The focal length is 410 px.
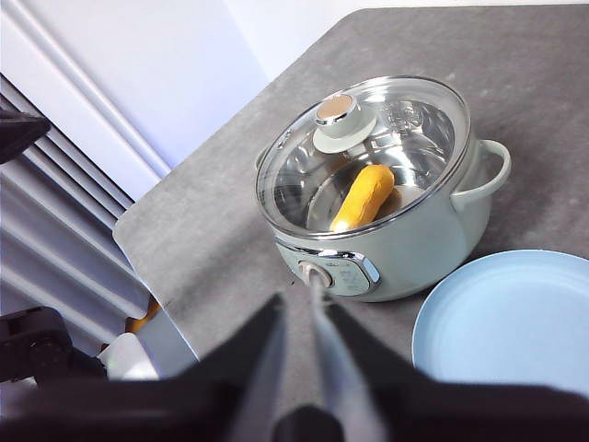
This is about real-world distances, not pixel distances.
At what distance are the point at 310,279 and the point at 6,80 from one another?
1280 millimetres

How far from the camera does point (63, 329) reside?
0.412 m

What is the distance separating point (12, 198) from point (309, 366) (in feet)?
4.392

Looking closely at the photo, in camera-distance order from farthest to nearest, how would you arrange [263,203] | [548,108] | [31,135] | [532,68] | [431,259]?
1. [532,68]
2. [548,108]
3. [263,203]
4. [431,259]
5. [31,135]

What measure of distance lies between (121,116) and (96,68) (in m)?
0.162

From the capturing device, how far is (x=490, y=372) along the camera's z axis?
1.199ft

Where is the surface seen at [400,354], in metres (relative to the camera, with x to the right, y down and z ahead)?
(0.100, 0.135, 0.419)

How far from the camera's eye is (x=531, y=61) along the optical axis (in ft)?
1.993

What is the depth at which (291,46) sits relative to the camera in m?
1.267

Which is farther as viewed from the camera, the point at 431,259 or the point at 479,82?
the point at 479,82

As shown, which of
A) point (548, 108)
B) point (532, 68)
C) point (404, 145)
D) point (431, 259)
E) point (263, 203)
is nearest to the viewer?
point (431, 259)

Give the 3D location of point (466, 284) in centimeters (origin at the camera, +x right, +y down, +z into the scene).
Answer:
(16.5, 6.6, 41.8)

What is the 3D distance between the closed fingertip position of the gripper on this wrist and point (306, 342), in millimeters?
362

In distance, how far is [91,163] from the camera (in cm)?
142.8

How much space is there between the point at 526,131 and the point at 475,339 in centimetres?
28.9

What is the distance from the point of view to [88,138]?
4.524ft

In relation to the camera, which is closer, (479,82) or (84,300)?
(479,82)

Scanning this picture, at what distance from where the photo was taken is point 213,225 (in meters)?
0.700

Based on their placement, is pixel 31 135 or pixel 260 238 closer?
pixel 31 135

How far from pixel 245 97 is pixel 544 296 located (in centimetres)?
130.6

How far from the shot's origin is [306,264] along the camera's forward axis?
0.398 metres

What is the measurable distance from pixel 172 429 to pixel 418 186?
47.0 centimetres

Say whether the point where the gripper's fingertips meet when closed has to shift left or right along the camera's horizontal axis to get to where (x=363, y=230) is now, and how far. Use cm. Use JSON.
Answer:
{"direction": "right", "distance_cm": 5.4}

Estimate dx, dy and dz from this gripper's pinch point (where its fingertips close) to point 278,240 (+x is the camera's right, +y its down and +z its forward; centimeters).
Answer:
(-2.3, -0.5, 28.4)

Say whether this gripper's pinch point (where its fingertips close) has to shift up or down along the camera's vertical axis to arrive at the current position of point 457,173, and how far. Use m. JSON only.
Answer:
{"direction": "up", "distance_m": 0.066}

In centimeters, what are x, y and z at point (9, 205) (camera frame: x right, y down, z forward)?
(-94.7, -4.5, 135.0)

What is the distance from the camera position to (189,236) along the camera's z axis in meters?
0.711
